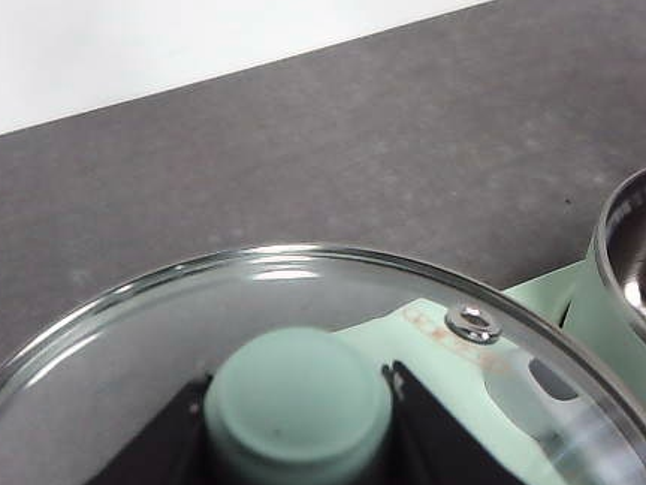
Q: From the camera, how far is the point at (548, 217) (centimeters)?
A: About 52.8 cm.
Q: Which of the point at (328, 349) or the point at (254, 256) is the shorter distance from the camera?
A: The point at (328, 349).
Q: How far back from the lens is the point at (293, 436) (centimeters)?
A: About 10.0 cm.
